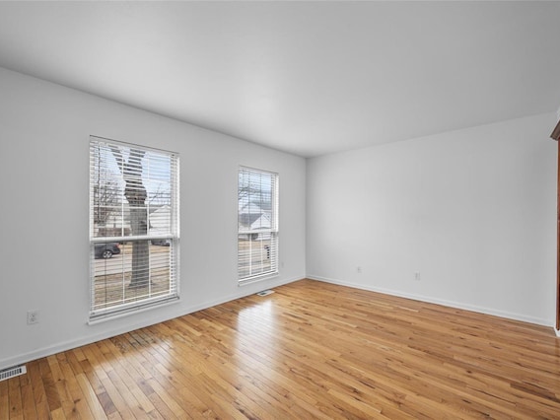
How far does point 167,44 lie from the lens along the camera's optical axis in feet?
6.65

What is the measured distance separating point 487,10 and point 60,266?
4075mm

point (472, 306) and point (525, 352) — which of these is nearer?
point (525, 352)

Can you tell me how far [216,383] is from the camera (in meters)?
2.14

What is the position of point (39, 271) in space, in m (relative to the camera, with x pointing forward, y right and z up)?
(2.55, -2.27, -0.59)

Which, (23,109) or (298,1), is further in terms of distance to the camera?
(23,109)

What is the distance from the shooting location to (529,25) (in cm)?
174

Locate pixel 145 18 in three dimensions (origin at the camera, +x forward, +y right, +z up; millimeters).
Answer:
(1758, -886, 1266)

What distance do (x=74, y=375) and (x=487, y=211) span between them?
16.6 feet

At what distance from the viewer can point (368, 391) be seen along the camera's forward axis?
2.00m

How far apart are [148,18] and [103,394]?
2715 millimetres

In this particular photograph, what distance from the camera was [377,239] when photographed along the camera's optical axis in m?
4.72

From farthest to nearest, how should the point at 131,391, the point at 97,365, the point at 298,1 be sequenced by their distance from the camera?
the point at 97,365 → the point at 131,391 → the point at 298,1

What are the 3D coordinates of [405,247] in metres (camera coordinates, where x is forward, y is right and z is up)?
(4.38, 2.14, -0.65)

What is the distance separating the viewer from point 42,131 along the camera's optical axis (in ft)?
8.53

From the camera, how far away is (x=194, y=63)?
2.27 m

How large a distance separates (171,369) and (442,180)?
432 cm

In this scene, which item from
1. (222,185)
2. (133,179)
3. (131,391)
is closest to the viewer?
(131,391)

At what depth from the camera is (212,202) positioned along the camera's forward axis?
13.1ft

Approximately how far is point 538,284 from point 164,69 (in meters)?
4.95

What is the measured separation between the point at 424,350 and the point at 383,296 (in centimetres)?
184

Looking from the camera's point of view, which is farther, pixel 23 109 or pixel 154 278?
pixel 154 278

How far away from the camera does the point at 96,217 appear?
2.93 m
